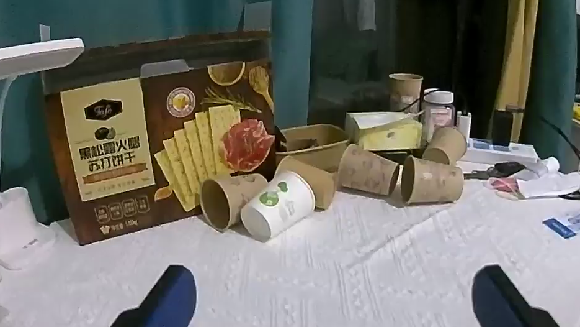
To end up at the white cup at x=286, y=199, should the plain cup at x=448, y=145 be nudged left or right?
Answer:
Left
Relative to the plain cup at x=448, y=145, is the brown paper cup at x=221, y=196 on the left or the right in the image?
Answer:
Left
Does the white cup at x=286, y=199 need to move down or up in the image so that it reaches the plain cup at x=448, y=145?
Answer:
Up
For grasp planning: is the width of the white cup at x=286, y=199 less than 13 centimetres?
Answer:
Yes
